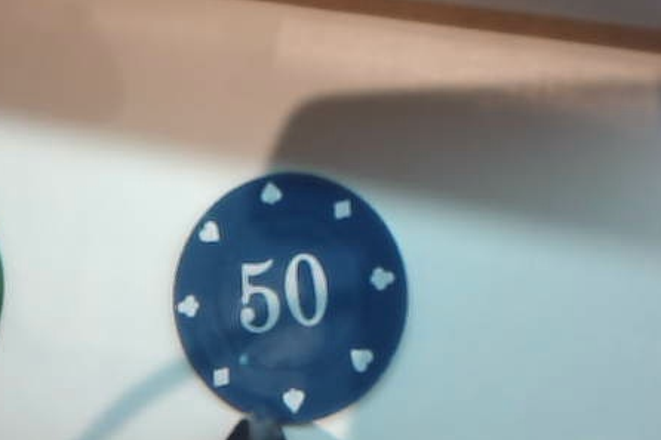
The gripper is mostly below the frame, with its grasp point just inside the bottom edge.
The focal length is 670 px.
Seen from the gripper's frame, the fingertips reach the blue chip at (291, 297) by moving 0.4 cm to the right, 0.7 cm up and 1.8 cm forward.
